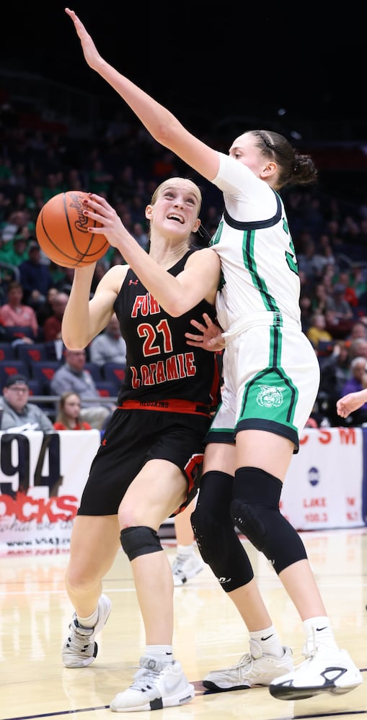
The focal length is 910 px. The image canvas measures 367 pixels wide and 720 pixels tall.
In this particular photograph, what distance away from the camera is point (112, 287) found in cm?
395

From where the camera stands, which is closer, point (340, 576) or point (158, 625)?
point (158, 625)

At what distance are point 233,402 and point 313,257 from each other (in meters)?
14.4

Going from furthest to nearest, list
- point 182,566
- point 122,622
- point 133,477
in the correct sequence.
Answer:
point 182,566, point 122,622, point 133,477

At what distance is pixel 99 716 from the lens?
3.08 m

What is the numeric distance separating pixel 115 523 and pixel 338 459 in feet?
20.3

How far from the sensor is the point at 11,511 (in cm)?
776

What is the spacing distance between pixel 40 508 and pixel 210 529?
186 inches

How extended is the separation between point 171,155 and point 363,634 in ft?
52.1

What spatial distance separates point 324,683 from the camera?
9.34 ft

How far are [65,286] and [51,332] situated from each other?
3.81 ft

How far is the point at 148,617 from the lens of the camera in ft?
10.6

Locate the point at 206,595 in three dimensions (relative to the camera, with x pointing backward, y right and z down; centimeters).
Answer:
(-596, 15, 155)

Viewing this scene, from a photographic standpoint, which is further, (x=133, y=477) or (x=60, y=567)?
(x=60, y=567)

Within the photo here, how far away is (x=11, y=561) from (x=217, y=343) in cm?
434

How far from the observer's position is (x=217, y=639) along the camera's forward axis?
14.9 ft

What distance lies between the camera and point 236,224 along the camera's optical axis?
3.40 m

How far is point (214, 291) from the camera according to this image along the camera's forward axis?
3564mm

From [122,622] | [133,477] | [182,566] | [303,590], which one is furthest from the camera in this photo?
[182,566]

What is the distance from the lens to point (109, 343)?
1158cm

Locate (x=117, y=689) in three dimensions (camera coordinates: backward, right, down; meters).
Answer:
(-3.53, -0.26, 1.28)

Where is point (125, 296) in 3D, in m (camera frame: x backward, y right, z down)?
(-3.85, -0.24, -0.27)

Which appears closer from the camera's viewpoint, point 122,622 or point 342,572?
point 122,622
